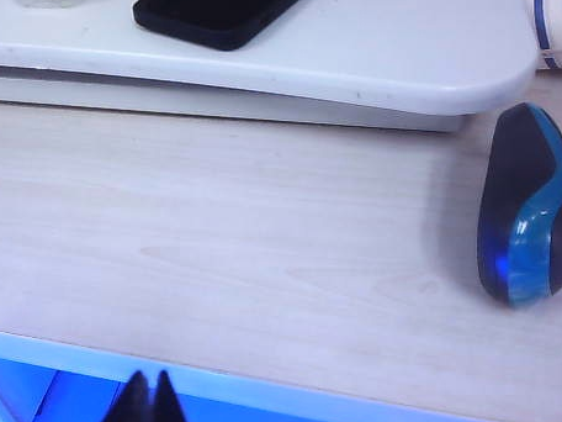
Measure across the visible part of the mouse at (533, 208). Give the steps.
True span ≈ 8.6 cm
Endpoints: (527, 304), (541, 109)
Span in the image = sqrt((541 - 527)^2 + (304 - 109)^2) = 196 px
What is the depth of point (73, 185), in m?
0.333
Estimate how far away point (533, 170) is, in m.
0.231
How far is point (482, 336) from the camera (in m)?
0.236
